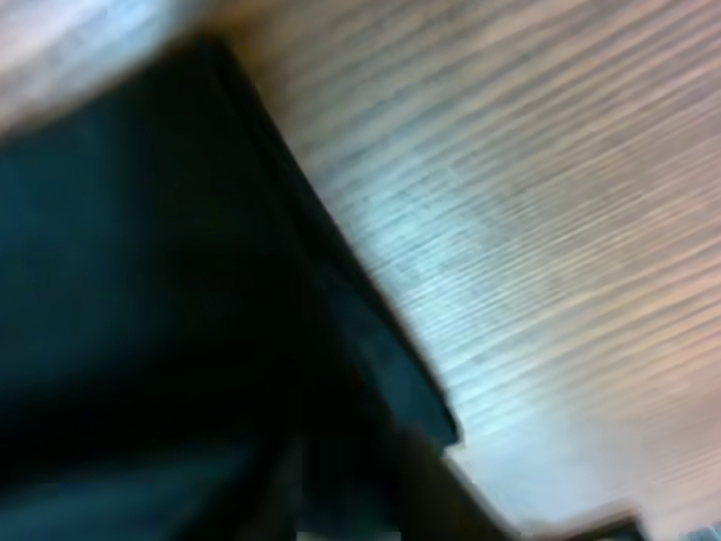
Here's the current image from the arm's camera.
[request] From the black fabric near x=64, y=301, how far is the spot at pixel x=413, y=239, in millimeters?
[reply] 104 millimeters.
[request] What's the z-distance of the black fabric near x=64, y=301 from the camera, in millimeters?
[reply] 139 millimeters.
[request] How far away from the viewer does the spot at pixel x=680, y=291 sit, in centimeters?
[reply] 18.4 centimeters.
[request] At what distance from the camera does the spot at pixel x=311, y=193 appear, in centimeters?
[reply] 13.7 centimeters.
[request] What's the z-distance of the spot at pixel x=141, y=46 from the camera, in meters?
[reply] 0.109 meters.
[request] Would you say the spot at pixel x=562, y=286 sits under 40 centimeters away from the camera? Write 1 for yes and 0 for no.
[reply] 1
